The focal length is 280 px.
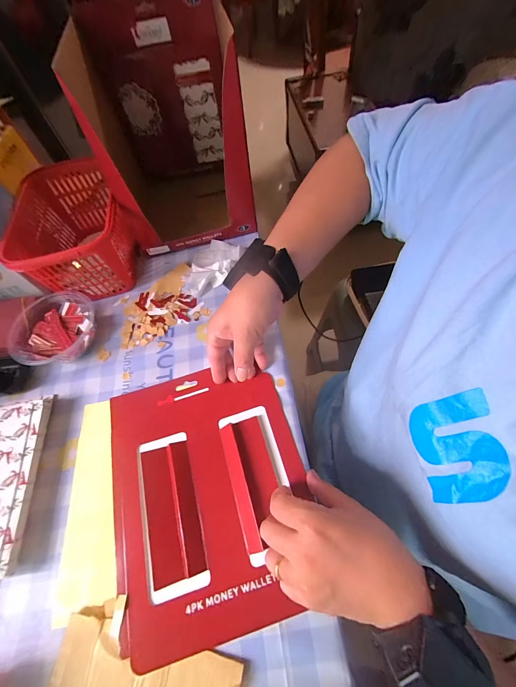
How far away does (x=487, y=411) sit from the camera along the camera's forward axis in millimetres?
203

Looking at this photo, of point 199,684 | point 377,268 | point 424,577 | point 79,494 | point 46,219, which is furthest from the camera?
point 377,268

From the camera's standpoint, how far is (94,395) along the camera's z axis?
371 mm

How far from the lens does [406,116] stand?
0.264 meters

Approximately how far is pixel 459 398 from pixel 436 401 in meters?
0.015

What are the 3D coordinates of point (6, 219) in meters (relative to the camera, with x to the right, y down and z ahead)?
(-0.355, -0.174, 0.395)

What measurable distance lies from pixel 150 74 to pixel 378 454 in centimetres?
65.0

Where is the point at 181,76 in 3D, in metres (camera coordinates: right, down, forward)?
(-0.123, -0.428, 0.449)

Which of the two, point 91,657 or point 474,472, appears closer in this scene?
point 474,472

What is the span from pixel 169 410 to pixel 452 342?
0.302 metres

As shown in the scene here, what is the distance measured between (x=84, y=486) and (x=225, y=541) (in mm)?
171

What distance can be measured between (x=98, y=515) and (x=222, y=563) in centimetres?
14.2

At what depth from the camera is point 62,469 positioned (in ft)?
1.075

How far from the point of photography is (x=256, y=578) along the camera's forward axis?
261 mm

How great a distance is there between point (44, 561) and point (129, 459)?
11.8cm

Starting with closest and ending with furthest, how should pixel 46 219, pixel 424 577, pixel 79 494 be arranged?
pixel 424 577 → pixel 79 494 → pixel 46 219

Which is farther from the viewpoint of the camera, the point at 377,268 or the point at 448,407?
the point at 377,268

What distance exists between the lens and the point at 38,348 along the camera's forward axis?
0.387 metres

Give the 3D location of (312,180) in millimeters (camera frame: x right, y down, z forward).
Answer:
(58, -175, 300)

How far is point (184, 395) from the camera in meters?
0.357

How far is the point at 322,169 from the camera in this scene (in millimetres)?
298

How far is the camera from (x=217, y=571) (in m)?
0.267

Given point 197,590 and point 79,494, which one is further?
point 79,494
